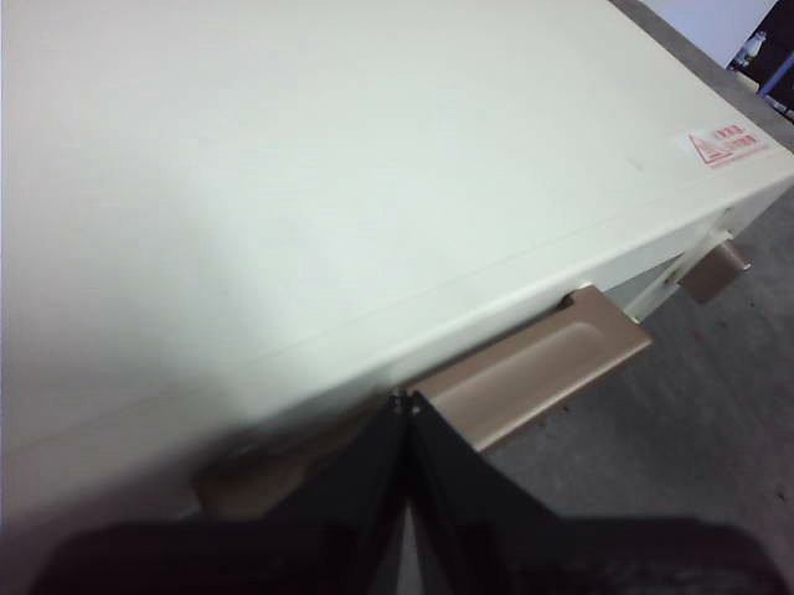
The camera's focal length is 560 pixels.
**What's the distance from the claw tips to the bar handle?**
approx. 0.052 m

